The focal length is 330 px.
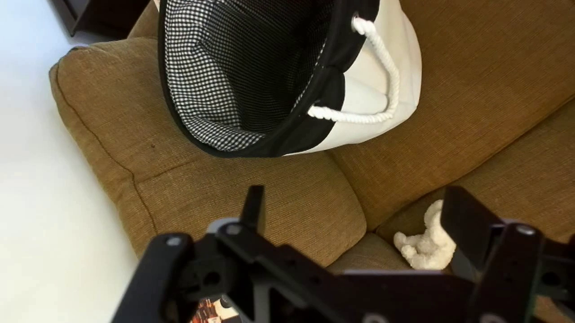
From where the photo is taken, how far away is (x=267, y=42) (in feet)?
2.154

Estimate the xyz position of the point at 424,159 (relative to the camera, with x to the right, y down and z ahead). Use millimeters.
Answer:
(308, -6, 755)

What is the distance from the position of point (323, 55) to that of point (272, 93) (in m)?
0.317

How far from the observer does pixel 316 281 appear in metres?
0.084

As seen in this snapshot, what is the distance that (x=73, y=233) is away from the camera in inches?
24.70

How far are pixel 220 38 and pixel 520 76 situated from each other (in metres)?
0.591

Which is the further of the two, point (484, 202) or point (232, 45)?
point (484, 202)

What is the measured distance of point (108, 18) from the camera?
1093 millimetres

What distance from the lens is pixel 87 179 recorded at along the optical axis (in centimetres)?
68.4

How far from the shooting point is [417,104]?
721 millimetres

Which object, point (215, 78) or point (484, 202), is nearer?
point (215, 78)

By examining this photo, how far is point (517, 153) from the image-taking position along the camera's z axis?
683 millimetres

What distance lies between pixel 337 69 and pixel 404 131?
1.312 feet

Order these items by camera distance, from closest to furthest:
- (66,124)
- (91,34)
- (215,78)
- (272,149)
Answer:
(272,149), (215,78), (66,124), (91,34)

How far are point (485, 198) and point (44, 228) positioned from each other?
0.878m

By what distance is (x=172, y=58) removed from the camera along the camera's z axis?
55.1cm

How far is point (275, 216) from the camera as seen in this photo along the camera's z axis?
2.120 feet

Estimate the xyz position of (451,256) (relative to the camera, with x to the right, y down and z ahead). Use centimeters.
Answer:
(35.0, 20.4, 71.4)

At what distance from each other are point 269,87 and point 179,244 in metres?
0.589

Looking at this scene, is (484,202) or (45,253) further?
(484,202)

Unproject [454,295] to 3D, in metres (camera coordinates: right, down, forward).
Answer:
(0.043, 0.035, 0.087)

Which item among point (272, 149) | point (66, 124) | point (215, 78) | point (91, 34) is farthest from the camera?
point (91, 34)

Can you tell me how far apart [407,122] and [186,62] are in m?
0.500
